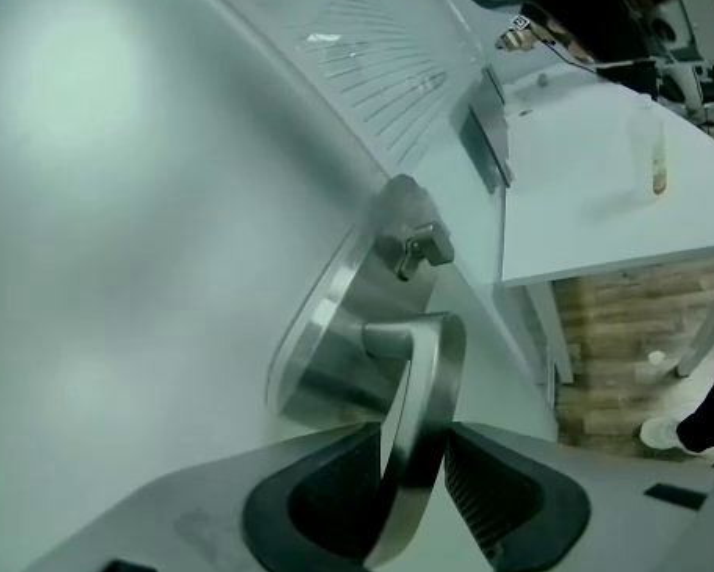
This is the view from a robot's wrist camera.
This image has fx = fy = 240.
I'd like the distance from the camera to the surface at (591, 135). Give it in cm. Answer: Around 42.3 cm
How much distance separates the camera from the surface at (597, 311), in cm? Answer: Around 69.5 cm
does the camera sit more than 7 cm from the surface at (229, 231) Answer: Yes
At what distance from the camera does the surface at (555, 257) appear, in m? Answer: Around 0.322 m
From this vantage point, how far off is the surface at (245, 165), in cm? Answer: Around 15.7 cm
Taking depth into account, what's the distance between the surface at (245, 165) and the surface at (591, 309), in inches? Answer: Around 49.0 in
